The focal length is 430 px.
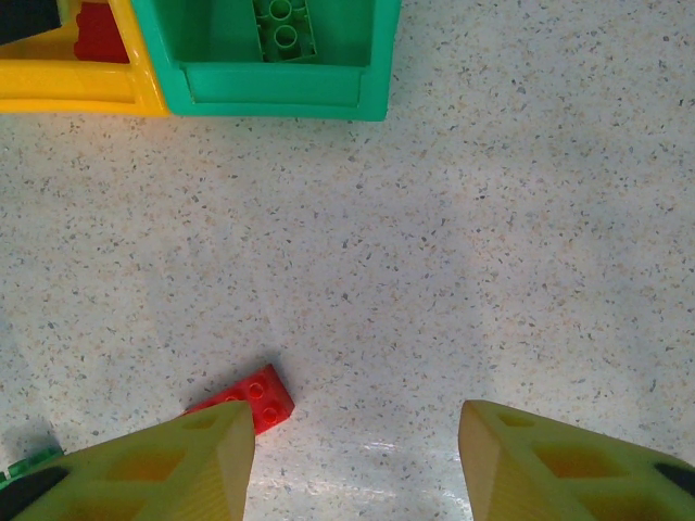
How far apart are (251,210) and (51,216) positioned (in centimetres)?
13.0

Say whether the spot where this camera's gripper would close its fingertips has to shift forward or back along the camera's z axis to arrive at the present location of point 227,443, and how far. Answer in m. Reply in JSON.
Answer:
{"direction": "back", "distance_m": 0.018}

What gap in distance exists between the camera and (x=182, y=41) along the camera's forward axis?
22.1cm

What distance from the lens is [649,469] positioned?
0.200 feet

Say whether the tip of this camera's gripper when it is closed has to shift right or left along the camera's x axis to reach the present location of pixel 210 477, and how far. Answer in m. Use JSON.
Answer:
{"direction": "left", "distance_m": 0.023}

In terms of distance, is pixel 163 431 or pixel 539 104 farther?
pixel 539 104

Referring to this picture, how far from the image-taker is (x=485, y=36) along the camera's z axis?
258 millimetres

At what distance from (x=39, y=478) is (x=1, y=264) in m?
0.279

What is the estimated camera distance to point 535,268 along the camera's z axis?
10.06 inches

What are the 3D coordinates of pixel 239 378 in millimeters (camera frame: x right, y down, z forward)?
(-68, 70, 264)

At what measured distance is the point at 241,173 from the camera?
10.40 inches

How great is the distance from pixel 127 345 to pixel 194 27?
0.194 m

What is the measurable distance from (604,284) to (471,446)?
214mm

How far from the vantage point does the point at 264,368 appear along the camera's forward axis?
252mm

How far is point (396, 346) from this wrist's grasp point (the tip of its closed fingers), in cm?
16.9

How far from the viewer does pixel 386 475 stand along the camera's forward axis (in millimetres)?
259

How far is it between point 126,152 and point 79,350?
0.129 meters

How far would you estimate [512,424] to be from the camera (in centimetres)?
7.7

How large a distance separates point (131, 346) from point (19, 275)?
0.088 metres

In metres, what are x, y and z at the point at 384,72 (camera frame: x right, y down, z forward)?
(0.018, -0.098, 0.215)

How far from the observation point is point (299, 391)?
0.262 metres

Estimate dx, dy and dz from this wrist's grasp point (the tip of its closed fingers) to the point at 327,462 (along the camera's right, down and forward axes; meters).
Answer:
(-0.015, 0.087, 0.168)

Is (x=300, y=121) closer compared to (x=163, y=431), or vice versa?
(x=163, y=431)

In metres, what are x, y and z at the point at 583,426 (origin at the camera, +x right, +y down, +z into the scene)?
(0.141, 0.097, 0.254)
